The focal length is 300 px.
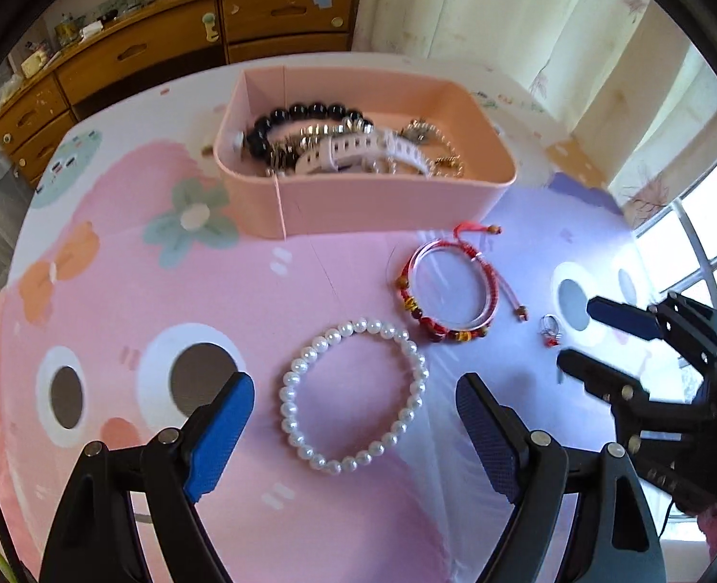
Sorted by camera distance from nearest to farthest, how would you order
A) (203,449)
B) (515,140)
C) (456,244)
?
(203,449) < (456,244) < (515,140)

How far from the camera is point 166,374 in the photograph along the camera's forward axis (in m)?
0.128

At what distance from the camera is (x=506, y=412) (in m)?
0.081

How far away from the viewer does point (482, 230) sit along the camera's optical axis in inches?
7.33

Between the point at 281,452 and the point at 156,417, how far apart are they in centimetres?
7.1

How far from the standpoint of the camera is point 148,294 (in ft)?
0.466

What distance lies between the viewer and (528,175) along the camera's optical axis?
22.2 cm

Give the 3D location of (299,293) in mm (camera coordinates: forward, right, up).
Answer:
(154, -31, -1)

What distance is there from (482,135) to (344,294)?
15.3cm

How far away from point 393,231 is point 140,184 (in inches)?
7.67

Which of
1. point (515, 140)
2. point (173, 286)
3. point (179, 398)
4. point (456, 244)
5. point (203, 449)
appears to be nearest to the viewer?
point (203, 449)

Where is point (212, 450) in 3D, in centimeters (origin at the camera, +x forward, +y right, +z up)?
(7.1, -4.4, -4.8)

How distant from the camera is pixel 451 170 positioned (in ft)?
0.658

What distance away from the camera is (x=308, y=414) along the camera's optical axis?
131 mm

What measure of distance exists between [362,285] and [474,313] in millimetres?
67

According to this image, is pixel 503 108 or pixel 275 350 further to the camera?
pixel 503 108

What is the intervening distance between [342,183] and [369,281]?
0.184 ft

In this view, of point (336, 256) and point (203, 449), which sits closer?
point (203, 449)

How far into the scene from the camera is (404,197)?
146 mm

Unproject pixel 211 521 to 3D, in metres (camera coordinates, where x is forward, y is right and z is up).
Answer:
(0.101, -0.074, -0.116)

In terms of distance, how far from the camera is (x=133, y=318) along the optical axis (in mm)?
135

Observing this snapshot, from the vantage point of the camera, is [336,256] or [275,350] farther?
[336,256]

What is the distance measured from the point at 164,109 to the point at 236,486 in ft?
1.087
